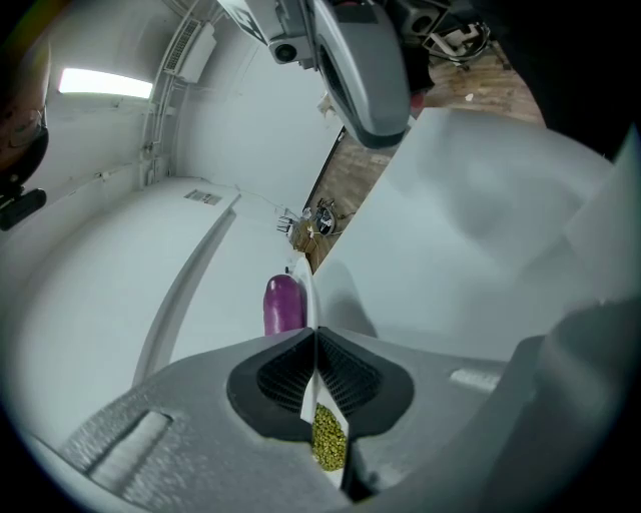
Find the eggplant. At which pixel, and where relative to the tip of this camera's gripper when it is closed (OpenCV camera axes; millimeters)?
(284, 304), offset (-38, -5, 29)

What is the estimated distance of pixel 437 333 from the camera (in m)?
0.077

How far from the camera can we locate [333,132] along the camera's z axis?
2337 millimetres

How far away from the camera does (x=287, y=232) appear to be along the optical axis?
8.315 ft

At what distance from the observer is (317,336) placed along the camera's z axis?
0.104 metres

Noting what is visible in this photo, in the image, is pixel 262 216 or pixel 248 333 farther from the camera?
pixel 262 216

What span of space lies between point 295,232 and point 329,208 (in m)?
0.668

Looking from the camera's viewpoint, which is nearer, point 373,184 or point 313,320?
point 313,320

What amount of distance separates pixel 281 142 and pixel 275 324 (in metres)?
3.103

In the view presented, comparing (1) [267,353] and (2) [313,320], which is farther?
(2) [313,320]

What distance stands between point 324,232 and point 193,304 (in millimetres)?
1619

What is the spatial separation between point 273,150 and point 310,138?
0.712 m

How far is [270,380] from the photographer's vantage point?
60 millimetres

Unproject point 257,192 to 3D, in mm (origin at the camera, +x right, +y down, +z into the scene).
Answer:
(-1207, -1238, 2877)

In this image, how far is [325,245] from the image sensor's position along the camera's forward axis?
2.050m

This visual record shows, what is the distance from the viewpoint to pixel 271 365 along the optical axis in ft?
0.206

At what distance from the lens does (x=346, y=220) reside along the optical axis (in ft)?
5.695

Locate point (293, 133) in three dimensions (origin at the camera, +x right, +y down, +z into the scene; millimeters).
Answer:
(-410, -2141, 2292)
